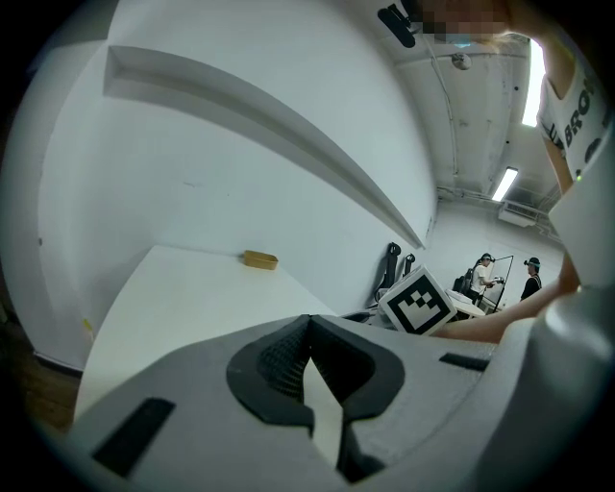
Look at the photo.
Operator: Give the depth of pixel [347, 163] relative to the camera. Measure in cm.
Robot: approx. 87.8 centimetres
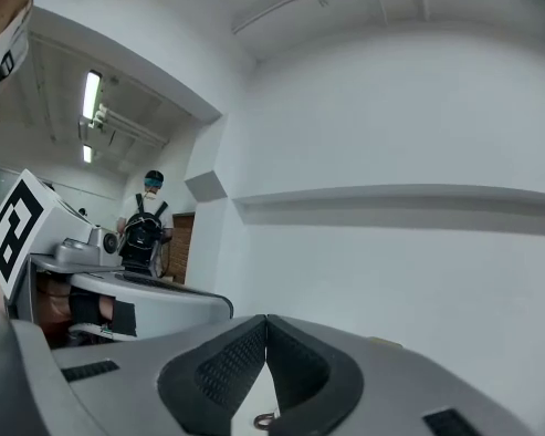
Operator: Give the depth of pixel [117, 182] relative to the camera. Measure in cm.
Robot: approx. 421.1 centimetres
